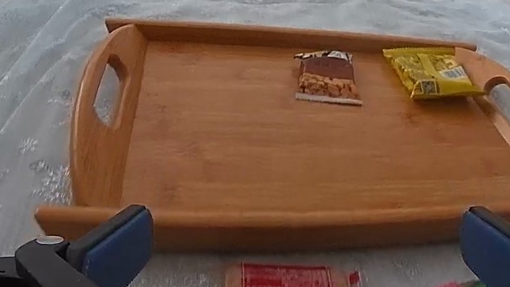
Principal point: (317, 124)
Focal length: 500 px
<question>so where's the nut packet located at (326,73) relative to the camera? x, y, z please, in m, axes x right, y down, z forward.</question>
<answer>(0.012, -0.014, 0.430)</answer>
